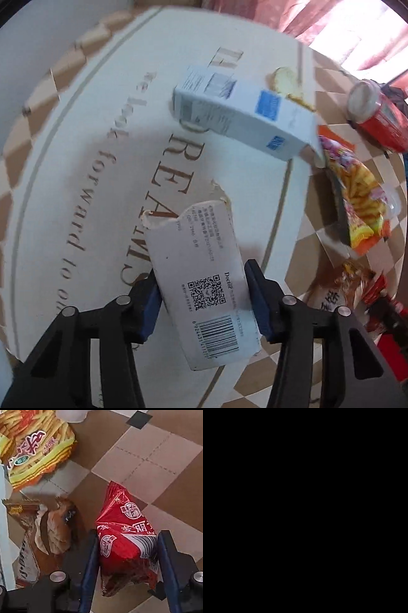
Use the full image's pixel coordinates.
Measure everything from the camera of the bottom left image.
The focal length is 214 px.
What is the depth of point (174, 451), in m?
0.136
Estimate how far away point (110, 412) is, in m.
0.156
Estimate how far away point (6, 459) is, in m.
0.131
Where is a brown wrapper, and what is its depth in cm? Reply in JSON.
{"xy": [41, 534], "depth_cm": 13.6}
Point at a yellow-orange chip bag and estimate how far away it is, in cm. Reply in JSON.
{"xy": [30, 433], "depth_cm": 16.7}
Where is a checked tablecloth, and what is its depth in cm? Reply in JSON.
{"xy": [200, 419], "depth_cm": 13.2}
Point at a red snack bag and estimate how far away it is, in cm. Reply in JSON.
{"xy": [125, 523], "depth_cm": 11.2}
